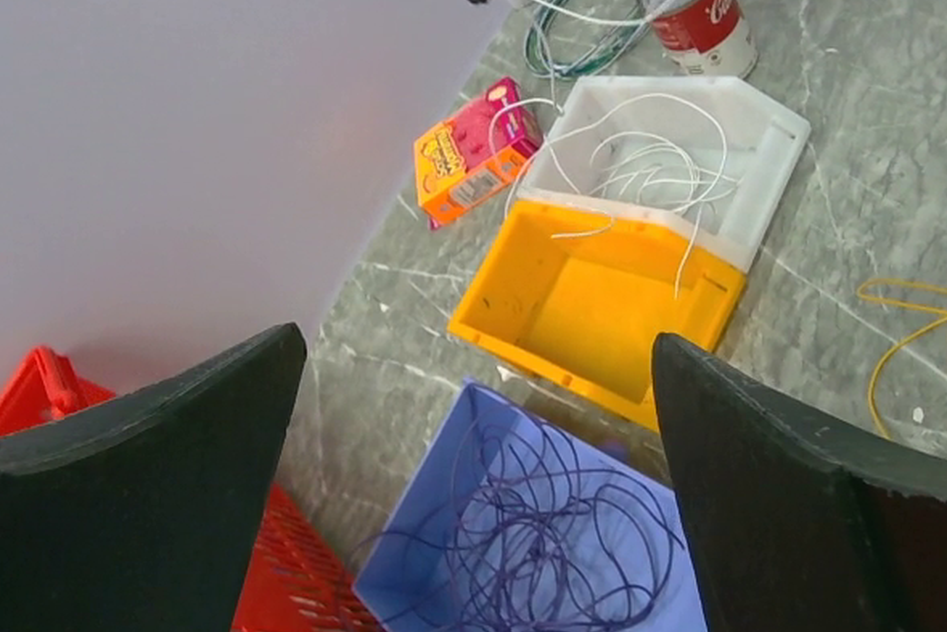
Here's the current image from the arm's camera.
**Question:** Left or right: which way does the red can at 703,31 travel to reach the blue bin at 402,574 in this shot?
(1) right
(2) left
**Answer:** (2)

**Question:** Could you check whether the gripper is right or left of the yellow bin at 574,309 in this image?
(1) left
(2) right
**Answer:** (1)

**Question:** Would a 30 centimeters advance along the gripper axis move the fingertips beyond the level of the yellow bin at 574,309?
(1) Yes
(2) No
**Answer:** (1)

